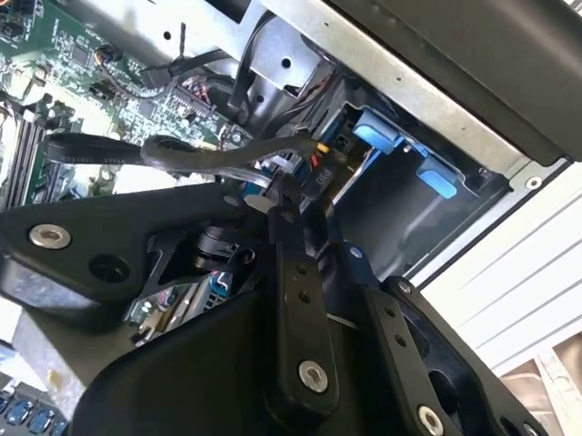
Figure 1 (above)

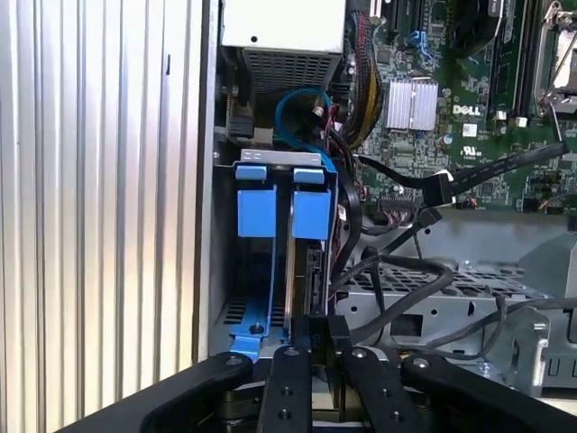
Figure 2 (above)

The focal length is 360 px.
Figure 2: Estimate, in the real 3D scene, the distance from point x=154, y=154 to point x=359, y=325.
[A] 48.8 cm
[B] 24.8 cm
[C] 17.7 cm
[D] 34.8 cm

[B]

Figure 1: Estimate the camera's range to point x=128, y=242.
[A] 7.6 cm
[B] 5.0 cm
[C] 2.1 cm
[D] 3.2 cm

[A]

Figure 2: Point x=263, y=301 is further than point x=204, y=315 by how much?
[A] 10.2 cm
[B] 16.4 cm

[A]

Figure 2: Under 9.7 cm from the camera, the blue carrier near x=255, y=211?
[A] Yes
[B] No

[B]

